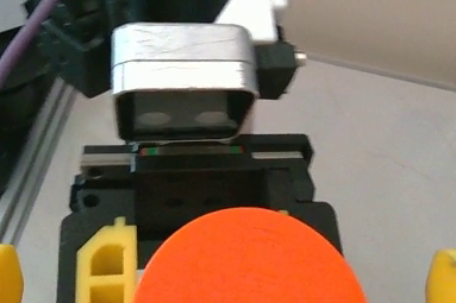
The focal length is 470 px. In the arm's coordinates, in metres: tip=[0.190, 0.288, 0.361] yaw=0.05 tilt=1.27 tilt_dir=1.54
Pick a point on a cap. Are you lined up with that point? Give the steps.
Cap: pixel (250, 298)
Where the gripper would land, going straight down: (223, 270)
Error right in the image ≈ 0.006 m
Error up in the image ≈ -0.005 m
Image right, in the arm's axes = (cos(yaw), sin(yaw)) = (cos(0.05), sin(0.05)) = (0.999, 0.050)
Image up, in the arm's axes = (-sin(yaw), cos(yaw)) = (-0.050, 0.999)
Move = error right × image right + error up × image up = 0.006 × (0.999, 0.050) + (-0.005) × (-0.050, 0.999) = (0.006, -0.005) m
Target = tip + move = (0.190, 0.288) + (0.006, -0.005) = (0.196, 0.283) m
Length of the move = √(0.006² + (-0.005)²) = 0.008 m
Lined up (within 0.02 m)? 0.008 < 0.02, so yes
